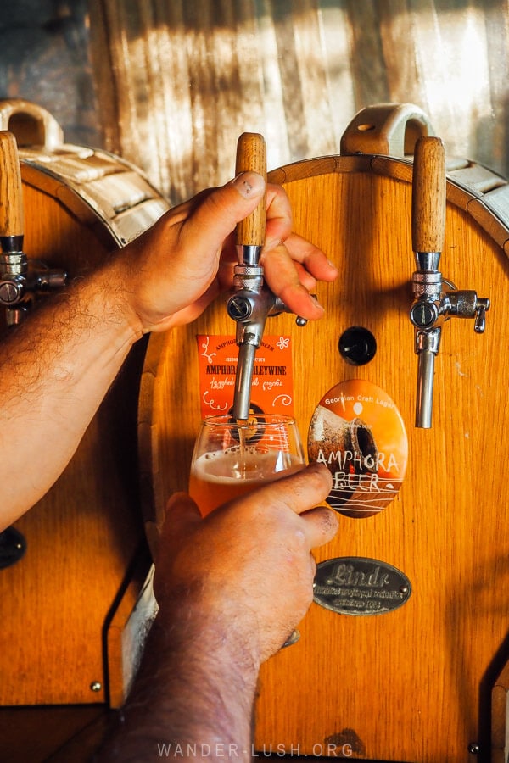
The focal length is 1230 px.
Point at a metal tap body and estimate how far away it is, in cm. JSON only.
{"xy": [432, 321], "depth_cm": 104.9}
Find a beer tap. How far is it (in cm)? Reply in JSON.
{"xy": [430, 276], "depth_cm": 106.2}
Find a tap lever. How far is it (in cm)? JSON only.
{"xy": [259, 215], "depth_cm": 108.6}
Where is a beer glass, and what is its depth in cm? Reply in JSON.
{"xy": [242, 457], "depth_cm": 105.7}
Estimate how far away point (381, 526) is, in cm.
117.4
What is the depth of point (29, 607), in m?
1.34
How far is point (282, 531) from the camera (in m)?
0.98
